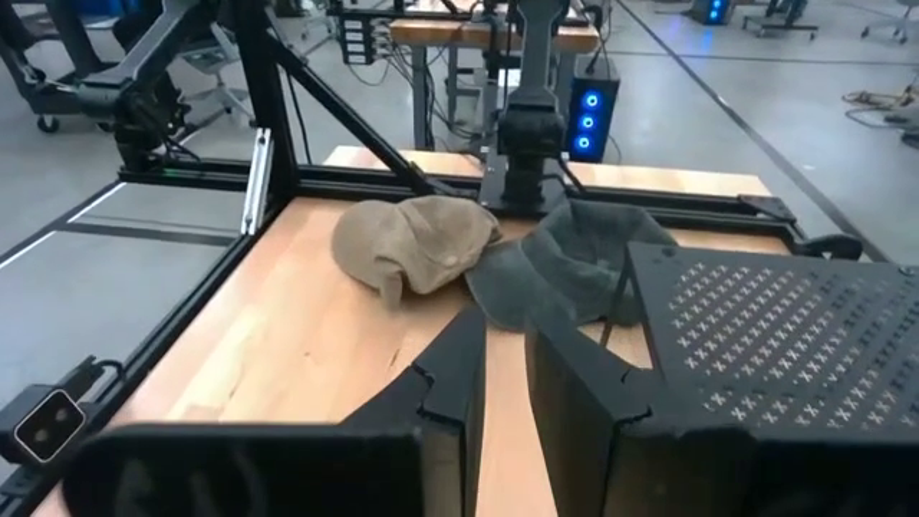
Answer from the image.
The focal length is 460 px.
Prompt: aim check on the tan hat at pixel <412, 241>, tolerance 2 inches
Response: No

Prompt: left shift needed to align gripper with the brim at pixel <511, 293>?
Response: No

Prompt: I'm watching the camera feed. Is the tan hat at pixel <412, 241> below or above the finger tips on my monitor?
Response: Above

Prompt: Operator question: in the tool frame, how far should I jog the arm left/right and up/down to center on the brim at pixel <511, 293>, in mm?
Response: Right: 45 millimeters, down: 156 millimeters

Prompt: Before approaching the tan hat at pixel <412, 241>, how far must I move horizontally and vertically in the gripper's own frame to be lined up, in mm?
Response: Left: 62 millimeters, down: 108 millimeters

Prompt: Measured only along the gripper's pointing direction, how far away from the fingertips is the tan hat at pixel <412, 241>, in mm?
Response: About 387 millimeters

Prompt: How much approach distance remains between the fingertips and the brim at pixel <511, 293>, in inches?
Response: About 14 inches

